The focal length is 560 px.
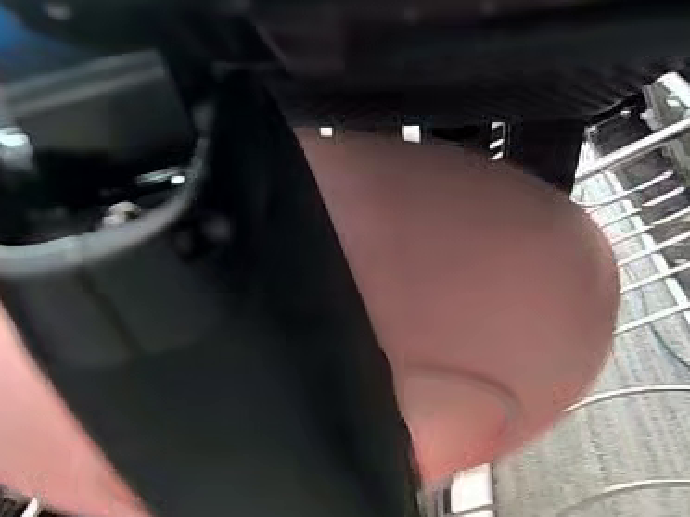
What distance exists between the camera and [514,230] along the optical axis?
9.0cm

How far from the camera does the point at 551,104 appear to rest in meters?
0.07

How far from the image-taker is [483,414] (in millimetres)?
96

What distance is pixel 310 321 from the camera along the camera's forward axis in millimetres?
58

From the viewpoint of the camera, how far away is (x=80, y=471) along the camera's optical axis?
0.335ft

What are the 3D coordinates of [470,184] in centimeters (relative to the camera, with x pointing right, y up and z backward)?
(2.0, 1.2, -8.9)

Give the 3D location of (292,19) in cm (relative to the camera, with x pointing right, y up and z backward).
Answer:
(-0.5, 2.2, -5.2)

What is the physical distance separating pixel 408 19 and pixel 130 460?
5.1 centimetres

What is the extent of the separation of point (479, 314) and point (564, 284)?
0.02 m

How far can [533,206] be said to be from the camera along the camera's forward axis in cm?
9.1

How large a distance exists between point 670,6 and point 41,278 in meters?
0.06

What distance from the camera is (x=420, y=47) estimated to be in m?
0.06

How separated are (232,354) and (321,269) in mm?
13

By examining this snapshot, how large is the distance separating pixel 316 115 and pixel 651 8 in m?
0.04

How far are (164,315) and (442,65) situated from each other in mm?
38

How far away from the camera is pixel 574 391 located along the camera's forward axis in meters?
0.10

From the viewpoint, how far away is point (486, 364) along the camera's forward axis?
0.310 ft

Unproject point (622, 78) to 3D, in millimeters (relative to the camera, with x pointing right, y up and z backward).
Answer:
(32, 21, -63)
